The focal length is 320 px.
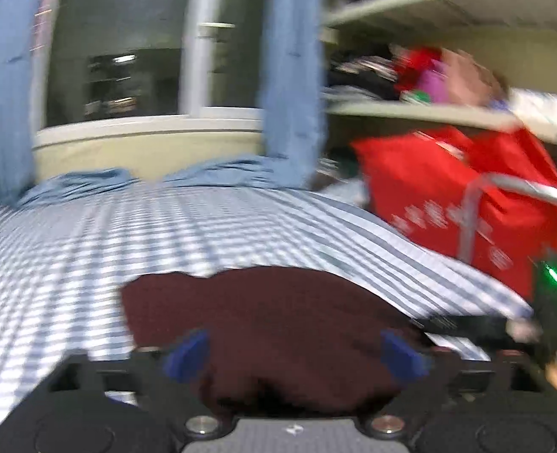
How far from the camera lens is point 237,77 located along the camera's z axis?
155.5 cm

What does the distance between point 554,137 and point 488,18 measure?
0.759 meters

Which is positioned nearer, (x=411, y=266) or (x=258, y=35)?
(x=411, y=266)

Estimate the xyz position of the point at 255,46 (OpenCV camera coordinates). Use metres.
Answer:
(-0.134, -0.993, 1.534)

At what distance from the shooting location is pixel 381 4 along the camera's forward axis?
1028 mm

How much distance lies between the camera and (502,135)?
521 millimetres

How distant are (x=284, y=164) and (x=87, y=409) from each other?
135.1 centimetres

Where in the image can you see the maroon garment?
(275, 323)

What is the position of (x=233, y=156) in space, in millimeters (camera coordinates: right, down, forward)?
(-218, -342, 1503)

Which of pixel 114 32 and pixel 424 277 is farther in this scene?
pixel 114 32

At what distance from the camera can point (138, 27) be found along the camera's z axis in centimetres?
127.9

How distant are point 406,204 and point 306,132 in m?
0.744

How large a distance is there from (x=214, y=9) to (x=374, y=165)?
1.296m

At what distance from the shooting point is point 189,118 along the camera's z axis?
4.778ft

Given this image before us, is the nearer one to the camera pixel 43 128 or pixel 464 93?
pixel 464 93

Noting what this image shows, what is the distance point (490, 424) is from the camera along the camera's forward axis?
0.045 meters

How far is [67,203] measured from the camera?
3.481ft

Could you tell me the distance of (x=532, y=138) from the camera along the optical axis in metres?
0.467
